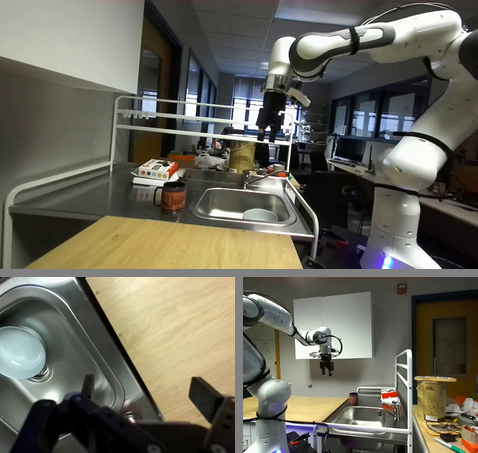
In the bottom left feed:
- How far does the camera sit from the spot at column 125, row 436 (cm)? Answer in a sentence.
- The camera is separated from the spot at column 125, row 436 by 7.7cm.
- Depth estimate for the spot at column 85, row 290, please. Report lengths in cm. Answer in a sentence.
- The spot at column 85, row 290 lies at roughly 43.5cm from the camera.
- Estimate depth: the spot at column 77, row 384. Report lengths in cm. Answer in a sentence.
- The distance from the camera to the spot at column 77, row 384 is 66.5cm.
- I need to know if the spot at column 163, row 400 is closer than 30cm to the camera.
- No.
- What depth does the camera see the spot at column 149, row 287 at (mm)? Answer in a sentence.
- The range from the camera to the spot at column 149, row 287 is 446mm.
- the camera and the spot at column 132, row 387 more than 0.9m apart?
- No.
